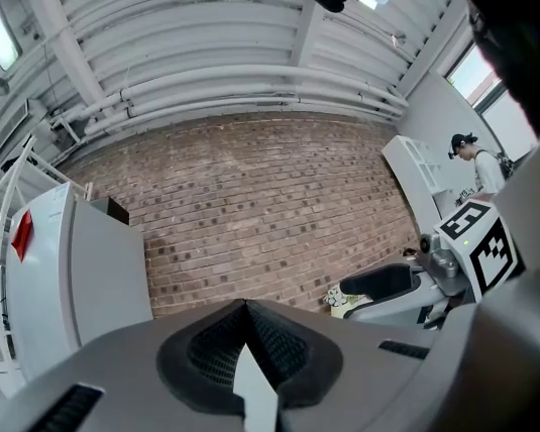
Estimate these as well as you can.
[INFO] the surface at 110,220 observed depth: 45.2 cm.
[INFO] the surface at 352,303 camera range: 83.6 cm.
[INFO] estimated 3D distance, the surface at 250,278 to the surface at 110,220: 77.5 cm.
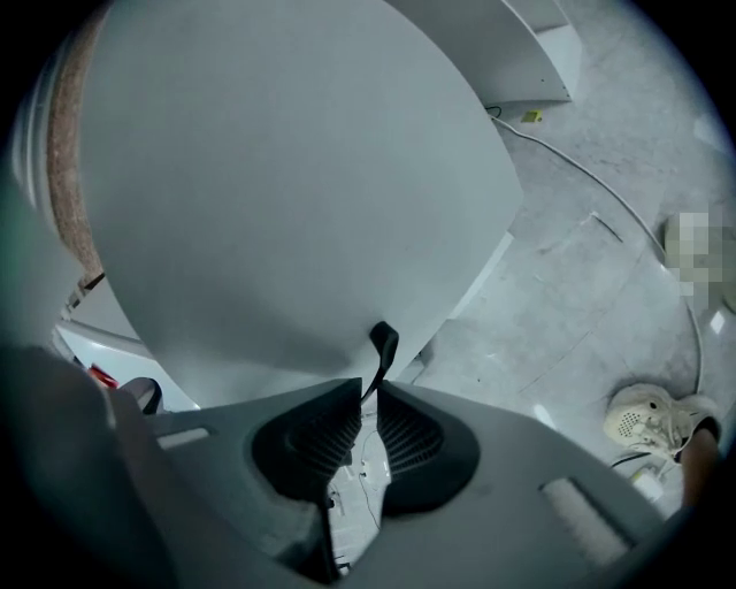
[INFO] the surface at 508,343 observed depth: 43.7 cm.
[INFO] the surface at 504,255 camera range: 46.3 cm.
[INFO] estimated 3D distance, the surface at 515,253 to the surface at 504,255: 3.7 cm.
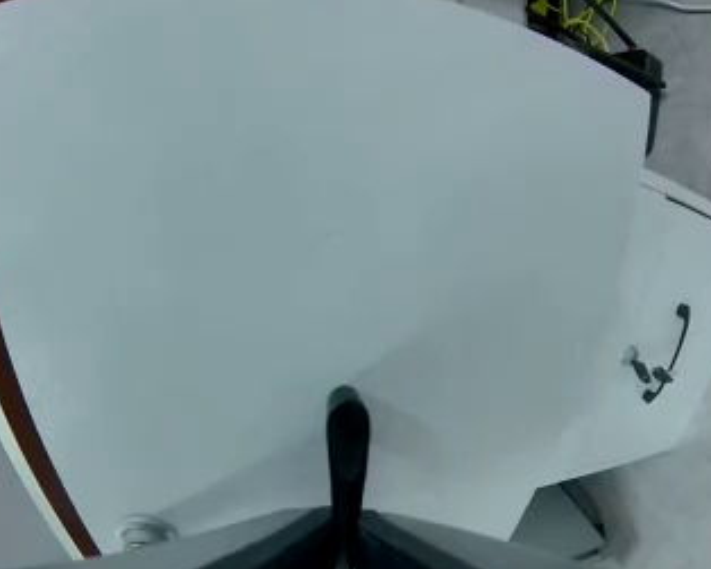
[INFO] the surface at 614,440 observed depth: 33.6 cm.
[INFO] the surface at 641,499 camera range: 42.7 cm.
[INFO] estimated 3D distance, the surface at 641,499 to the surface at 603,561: 12.6 cm.
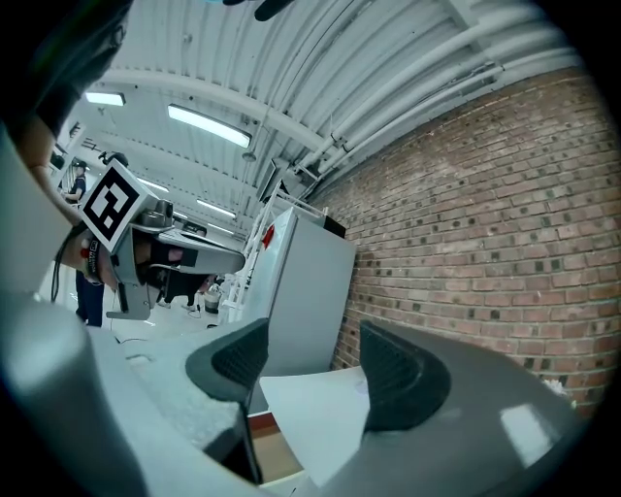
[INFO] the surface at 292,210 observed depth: 78.7 cm.
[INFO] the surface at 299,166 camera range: 182.0 cm.
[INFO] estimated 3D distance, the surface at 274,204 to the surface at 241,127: 142.0 cm.
